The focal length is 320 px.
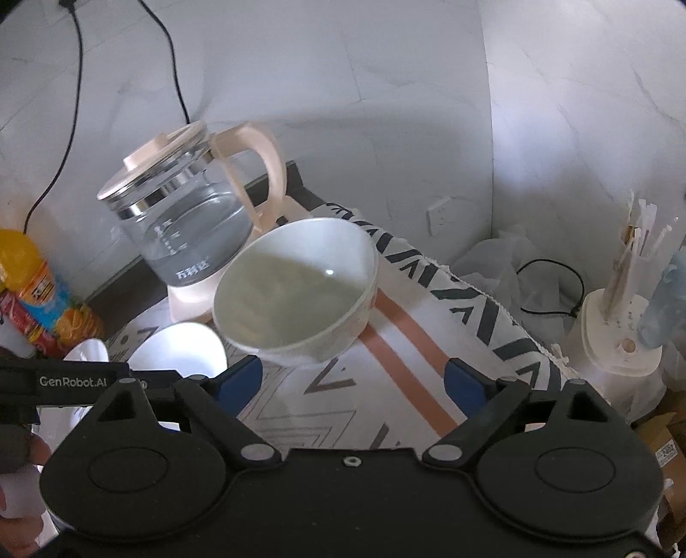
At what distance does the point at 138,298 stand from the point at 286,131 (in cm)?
37.3

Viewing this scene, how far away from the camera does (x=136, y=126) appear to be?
1.151 feet

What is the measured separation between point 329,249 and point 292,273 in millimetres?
51

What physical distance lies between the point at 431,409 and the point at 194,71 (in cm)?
52.4

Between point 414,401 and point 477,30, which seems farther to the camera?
point 477,30

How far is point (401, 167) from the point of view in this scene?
0.671 m

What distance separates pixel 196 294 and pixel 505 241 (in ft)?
2.782

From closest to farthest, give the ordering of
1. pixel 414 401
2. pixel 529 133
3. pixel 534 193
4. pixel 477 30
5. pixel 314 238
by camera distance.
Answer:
pixel 414 401 → pixel 314 238 → pixel 477 30 → pixel 529 133 → pixel 534 193

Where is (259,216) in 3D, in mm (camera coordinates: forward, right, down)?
(392, -120, -86)

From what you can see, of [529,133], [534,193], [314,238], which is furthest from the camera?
[534,193]

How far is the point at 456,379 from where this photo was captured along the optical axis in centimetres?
11.9

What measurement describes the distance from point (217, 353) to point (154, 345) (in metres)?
0.106

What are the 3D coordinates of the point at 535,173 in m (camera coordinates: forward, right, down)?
(0.712, 0.485, -0.295)

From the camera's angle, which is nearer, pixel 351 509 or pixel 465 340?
pixel 351 509

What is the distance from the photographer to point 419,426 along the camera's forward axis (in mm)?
230

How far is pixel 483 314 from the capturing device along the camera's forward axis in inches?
10.77

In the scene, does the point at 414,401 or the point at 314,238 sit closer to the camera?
the point at 414,401

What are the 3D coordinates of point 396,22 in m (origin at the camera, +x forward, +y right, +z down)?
(0.459, 0.085, -0.504)

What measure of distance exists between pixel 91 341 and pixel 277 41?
1.786ft

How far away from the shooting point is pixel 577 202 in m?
0.641

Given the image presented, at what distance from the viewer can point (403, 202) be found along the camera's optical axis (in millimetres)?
731

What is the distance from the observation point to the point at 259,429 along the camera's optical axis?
0.845 feet

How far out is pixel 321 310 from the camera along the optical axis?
0.333 m
